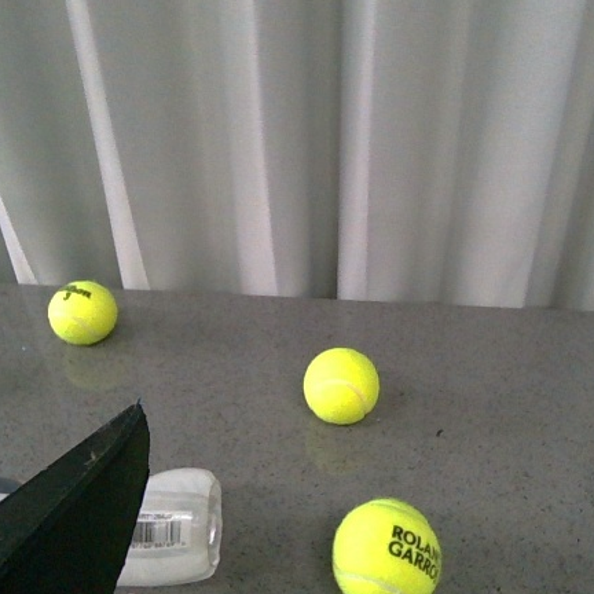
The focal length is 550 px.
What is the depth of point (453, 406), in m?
0.522
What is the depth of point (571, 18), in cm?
50.0
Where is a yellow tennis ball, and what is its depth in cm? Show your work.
Pixel: (387, 549)
Edge pixels: (337, 582), (433, 534)
Size in pixels = √((433 − 337)² + (582 − 534)²) = 107 px
Physical size ≈ 6.5 cm
Depth = focal length × physical size / size in pixels = 550 × 6.5 / 107 = 33.4 cm
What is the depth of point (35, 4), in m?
0.556
